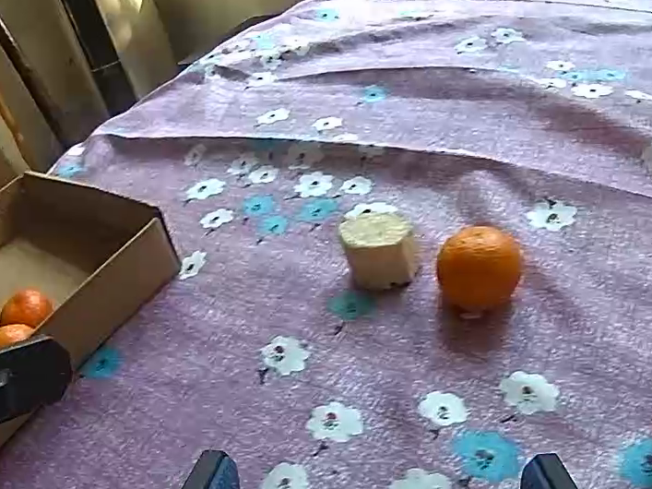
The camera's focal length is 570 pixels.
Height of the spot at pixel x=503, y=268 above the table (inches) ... 0.8
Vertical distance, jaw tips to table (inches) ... 2.3
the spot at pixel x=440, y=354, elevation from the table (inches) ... 0.0
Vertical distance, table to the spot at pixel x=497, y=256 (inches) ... 1.0
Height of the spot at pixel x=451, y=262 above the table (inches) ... 0.9
